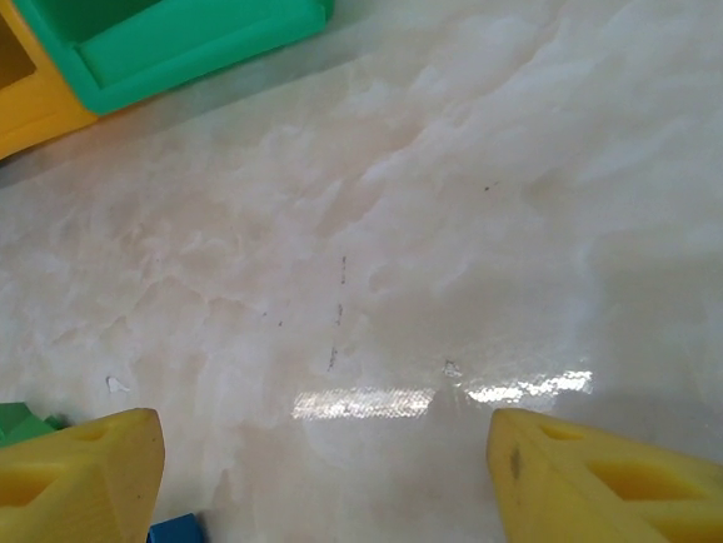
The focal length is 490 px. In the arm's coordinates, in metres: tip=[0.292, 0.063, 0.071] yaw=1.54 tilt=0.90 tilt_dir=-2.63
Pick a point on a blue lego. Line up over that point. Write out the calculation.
Blue lego: pixel (179, 524)
Spot straight below the gripper: (437, 418)
Gap right in the image ~ -0.093 m
Gap up in the image ~ -0.037 m
Image right, in the arm's axes = (cos(yaw), sin(yaw)) = (cos(1.54), sin(1.54)) = (0.031, 1.000)
Image up, in the arm's axes = (-sin(yaw), cos(yaw)) = (-1.000, 0.031)
Move = gap right * image right + gap up * image up = -0.093 * (0.031, 1.000) + (-0.037) * (-1.000, 0.031) = (0.034, -0.094) m
Target = tip + move = (0.292, 0.063) + (0.034, -0.094) = (0.326, -0.031) m
Length of the move = sqrt(0.034**2 + (-0.094)**2) = 0.100 m
Lined up before the move (within 0.02 m)? 0.100 >= 0.02, so no
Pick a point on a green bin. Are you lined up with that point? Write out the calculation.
Green bin: pixel (129, 30)
Spot straight below the gripper: (437, 418)
Gap right in the image ~ -0.095 m
Gap up in the image ~ 0.143 m
Image right, in the arm's axes = (cos(yaw), sin(yaw)) = (cos(1.54), sin(1.54)) = (0.031, 1.000)
Image up, in the arm's axes = (-sin(yaw), cos(yaw)) = (-1.000, 0.031)
Move = gap right * image right + gap up * image up = -0.095 * (0.031, 1.000) + 0.143 * (-1.000, 0.031) = (-0.146, -0.091) m
Target = tip + move = (0.292, 0.063) + (-0.146, -0.091) = (0.146, -0.028) m
Length of the move = sqrt((-0.146)**2 + (-0.091)**2) = 0.172 m
Lined up (within 0.02 m)? 0.172 >= 0.02, so no
